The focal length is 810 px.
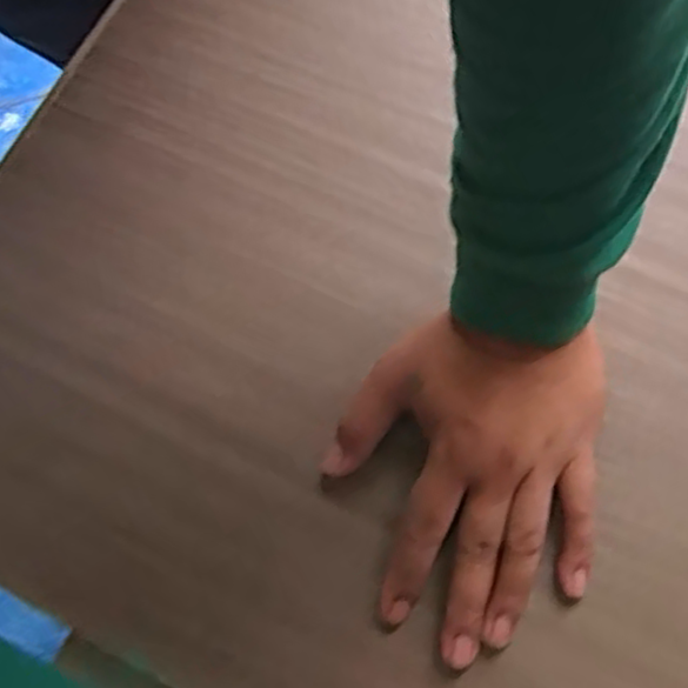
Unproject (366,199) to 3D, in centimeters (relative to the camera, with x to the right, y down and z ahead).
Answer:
(1.4, -8.1, 45.4)

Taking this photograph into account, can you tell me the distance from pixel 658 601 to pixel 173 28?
0.418m

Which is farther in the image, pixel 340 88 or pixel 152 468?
pixel 340 88

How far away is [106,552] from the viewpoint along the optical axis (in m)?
0.416

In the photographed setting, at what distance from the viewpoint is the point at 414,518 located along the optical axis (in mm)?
375

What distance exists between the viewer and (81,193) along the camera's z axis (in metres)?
0.486

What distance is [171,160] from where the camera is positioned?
482mm

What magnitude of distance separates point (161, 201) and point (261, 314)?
0.300 ft

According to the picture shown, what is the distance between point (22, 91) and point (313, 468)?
107.9 cm

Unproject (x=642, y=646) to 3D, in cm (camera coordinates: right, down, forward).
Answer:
(14.1, 14.3, 36.6)

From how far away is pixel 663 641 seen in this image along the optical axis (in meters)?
0.366

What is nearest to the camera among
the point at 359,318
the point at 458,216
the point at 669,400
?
the point at 458,216

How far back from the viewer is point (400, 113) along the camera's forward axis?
18.43 inches

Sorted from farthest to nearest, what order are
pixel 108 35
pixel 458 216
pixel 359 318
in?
1. pixel 108 35
2. pixel 359 318
3. pixel 458 216

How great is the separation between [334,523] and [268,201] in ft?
0.598

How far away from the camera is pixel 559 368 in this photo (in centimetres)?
37.1

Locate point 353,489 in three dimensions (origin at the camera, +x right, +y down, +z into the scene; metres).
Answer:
(0.006, 0.073, 0.409)

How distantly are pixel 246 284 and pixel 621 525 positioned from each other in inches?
9.25

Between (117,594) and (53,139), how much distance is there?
261 mm

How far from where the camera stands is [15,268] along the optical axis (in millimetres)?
477

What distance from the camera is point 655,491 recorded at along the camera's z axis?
1.261ft

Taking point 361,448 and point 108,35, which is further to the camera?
point 108,35

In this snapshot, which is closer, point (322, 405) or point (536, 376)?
point (536, 376)
